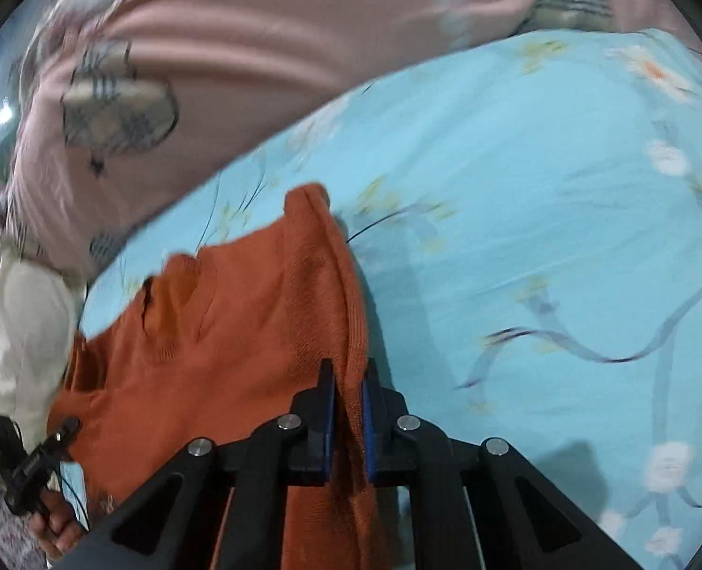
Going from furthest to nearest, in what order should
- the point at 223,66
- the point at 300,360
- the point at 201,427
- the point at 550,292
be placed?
the point at 223,66, the point at 201,427, the point at 300,360, the point at 550,292

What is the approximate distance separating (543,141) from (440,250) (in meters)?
0.105

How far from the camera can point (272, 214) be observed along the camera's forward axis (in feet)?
0.802

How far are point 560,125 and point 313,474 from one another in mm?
227

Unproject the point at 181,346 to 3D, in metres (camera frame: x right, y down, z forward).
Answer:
(-0.150, 0.054, 0.221)

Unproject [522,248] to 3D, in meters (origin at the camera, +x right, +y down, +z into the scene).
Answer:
(0.085, -0.018, 0.125)

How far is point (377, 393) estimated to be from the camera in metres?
0.092

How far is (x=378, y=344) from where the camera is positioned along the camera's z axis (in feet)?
0.478

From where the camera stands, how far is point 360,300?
0.462ft

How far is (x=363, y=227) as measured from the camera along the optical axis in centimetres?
17.9

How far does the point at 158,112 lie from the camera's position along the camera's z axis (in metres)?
0.237

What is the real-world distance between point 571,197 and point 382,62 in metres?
0.228

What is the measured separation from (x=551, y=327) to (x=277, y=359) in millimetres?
142

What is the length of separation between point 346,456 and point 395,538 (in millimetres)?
51

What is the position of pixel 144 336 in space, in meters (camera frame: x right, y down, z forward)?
(-0.224, 0.054, 0.254)

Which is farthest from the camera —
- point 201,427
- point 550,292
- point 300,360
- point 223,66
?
point 223,66

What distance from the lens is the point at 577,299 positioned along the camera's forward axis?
0.102 m

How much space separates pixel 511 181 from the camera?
0.460 feet

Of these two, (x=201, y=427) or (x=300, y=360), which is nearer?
(x=300, y=360)

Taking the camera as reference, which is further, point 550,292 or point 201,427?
point 201,427

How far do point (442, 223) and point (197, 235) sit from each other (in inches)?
10.51

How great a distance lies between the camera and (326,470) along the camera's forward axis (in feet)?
0.207

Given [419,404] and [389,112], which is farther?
[389,112]
